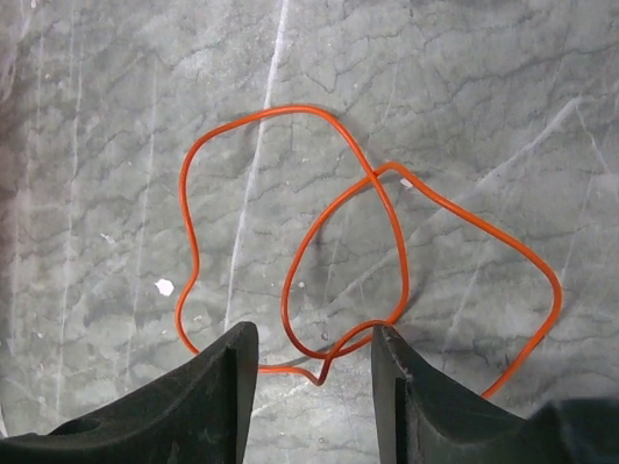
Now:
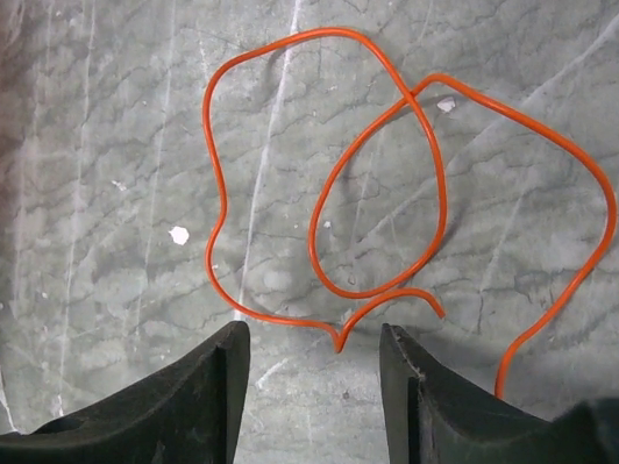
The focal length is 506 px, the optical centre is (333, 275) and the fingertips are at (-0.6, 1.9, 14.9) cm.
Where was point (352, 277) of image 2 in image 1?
[325, 334]
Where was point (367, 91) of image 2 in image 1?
[335, 164]
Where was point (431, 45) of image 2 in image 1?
[393, 126]
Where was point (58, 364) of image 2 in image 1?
[54, 399]
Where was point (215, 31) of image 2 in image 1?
[194, 102]
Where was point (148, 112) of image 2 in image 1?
[133, 172]
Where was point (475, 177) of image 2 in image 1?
[436, 248]
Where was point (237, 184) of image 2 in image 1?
[218, 243]
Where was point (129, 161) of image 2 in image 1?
[116, 216]
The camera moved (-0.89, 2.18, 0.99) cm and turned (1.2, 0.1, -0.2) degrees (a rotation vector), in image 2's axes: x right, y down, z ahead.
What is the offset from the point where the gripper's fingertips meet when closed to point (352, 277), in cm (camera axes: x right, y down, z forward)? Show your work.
In image 1: (325, 334)
Lens distortion: small
Without the rotation = (325, 334) rotated by (-1.2, -0.1, 0.2) degrees = (324, 345)
Parallax in y = 345 - 277 = 68 px
Pixels from centre = 345 - 275 = 70 px
Depth = (focal length * move down - pixels from centre * move ahead) / parallax = (506 * 2.18 - 70 * 0.99) / 68 = (1103.08 - 69.3) / 68 = 1033.78 / 68 = 15.2 cm
Right of the camera = (x - centre x) * depth / focal length = (352 - 333) * 15.2 / 506 = 0.6 cm
Down from the camera = (y - centre y) * depth / focal length = (277 - 275) * 15.2 / 506 = 0.1 cm
Offset = (right, down, depth) - fingertips = (0.6, 0.1, 15.2) - (-0.6, 1.9, 14.9) = (1.2, -1.8, 0.3) cm
Between the fingers? maybe
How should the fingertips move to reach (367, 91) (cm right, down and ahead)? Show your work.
In image 1: (335, 164)
Lens distortion: small
Without the rotation = (335, 164) rotated by (-1.2, -0.1, 0.2) degrees = (334, 175)
Parallax in y = 175 - 91 = 84 px
Pixels from centre = 175 - 275 = -100 px
Depth = (focal length * move down - pixels from centre * move ahead) / parallax = (506 * 2.18 - (-100) * 0.99) / 84 = (1103.08 - (-99)) / 84 = 1202.08 / 84 = 14.3 cm
Right of the camera = (x - centre x) * depth / focal length = (367 - 333) * 14.3 / 506 = 1.0 cm
Down from the camera = (y - centre y) * depth / focal length = (91 - 275) * 14.3 / 506 = -5.2 cm
Offset = (right, down, depth) - fingertips = (1.0, -5.2, 14.3) - (-0.6, 1.9, 14.9) = (1.6, -7.1, -0.6) cm
Between the fingers? no
